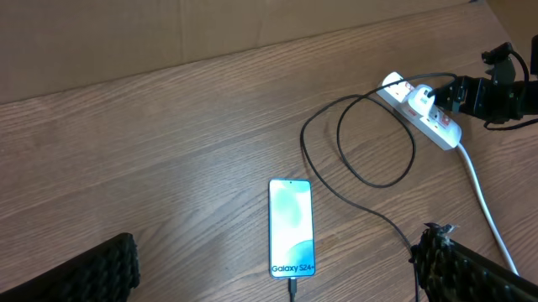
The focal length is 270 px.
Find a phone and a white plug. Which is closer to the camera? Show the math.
Phone: at (292, 257), depth ≈ 44.3 cm
White plug: at (408, 99), depth ≈ 54.5 cm
Compare the depths: 44.3 < 54.5
Closer to the camera: phone
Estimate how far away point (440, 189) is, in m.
0.56
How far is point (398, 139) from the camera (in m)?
0.57
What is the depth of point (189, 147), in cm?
46.1
